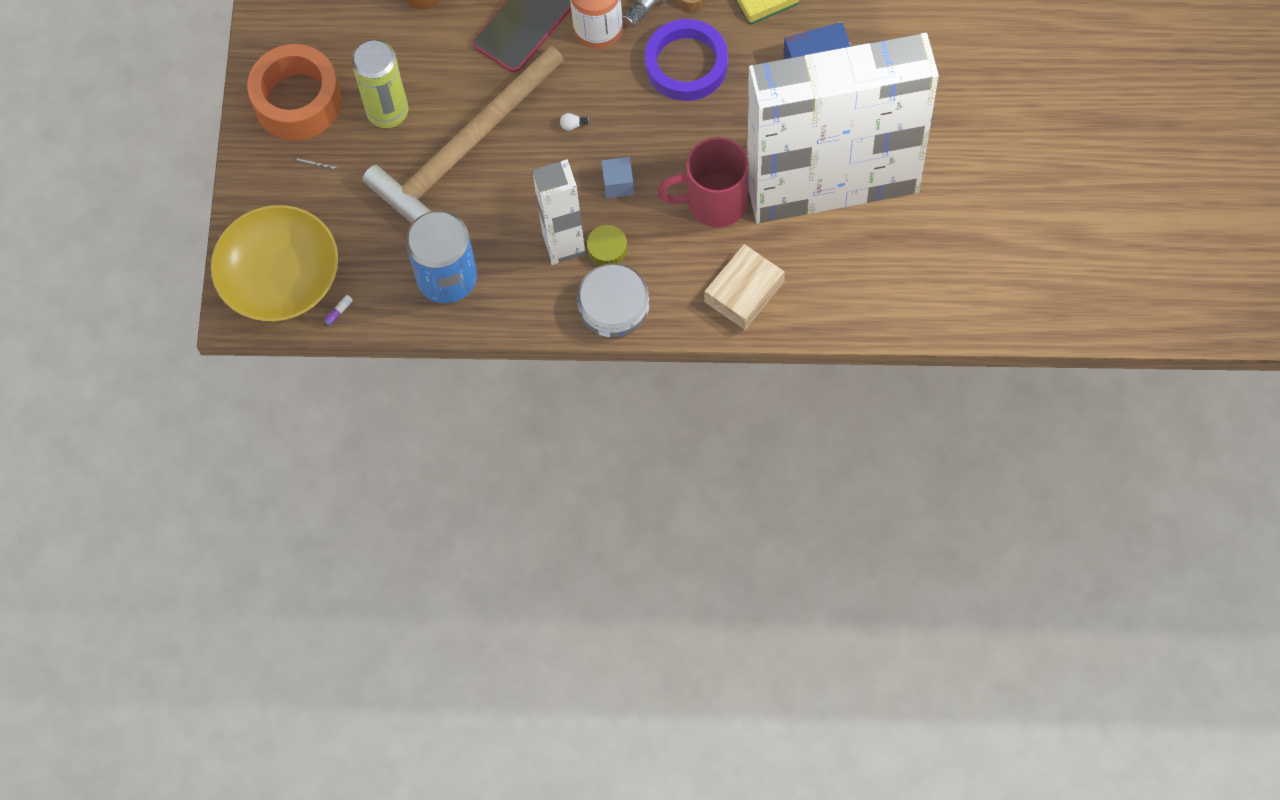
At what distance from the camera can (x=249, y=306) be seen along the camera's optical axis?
9.536ft

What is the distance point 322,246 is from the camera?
2929 mm

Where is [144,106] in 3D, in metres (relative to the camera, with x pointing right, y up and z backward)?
(-0.790, 0.468, -3.851)

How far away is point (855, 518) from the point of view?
3.553 metres

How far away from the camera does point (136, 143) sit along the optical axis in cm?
382.7

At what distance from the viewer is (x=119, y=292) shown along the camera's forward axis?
3731 mm

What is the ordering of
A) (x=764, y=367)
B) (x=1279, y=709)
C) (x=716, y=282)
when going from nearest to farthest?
(x=716, y=282)
(x=1279, y=709)
(x=764, y=367)

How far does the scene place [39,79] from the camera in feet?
12.716

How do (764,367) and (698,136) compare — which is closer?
(698,136)

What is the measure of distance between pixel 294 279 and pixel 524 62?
402mm

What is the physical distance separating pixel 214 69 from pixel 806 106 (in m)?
1.483

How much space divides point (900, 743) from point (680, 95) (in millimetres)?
1018

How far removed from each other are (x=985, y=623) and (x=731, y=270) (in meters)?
0.864

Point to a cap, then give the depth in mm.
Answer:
(607,245), 2916 mm

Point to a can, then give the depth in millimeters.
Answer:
[441, 256], 2815 millimeters

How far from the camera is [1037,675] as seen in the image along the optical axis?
11.338ft

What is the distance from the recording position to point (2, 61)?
389.1 centimetres

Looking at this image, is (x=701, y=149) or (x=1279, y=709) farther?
(x=1279, y=709)

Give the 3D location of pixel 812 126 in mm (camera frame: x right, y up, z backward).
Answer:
(195, 309, -2733)
